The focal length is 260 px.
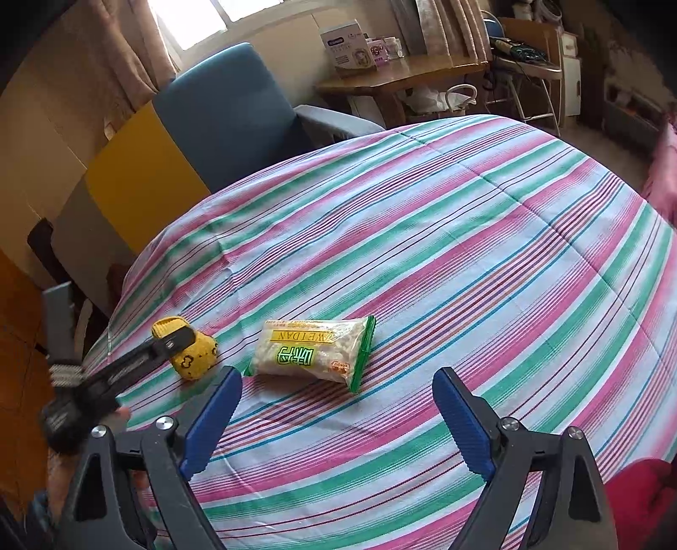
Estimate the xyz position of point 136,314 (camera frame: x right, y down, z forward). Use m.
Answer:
(-0.354, 0.033, 0.359)

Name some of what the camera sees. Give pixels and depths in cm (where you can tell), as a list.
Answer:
- red cloth (647, 499)
- wooden desk (402, 80): 52.0 cm

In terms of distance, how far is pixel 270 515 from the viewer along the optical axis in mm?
147

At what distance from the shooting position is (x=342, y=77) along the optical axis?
0.73 m

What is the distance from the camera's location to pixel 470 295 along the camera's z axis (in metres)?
0.19

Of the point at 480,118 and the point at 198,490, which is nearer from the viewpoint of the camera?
the point at 198,490

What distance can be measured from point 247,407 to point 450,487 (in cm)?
17.9

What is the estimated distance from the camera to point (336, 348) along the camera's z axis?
18.7cm

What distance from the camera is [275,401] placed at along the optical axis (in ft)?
0.68

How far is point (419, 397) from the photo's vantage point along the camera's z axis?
0.17 m

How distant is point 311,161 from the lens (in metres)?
0.37

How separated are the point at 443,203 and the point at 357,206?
10.0 cm

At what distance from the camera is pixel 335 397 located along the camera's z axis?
19.1cm

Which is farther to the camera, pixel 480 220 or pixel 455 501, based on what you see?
pixel 480 220

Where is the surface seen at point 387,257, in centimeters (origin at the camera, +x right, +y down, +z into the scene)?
(4.8, -3.7, 24.4)

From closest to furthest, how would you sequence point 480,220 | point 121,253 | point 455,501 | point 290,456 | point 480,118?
point 455,501 → point 290,456 → point 480,220 → point 480,118 → point 121,253

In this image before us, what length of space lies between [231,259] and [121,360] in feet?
0.71

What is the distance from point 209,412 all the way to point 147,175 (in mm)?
902
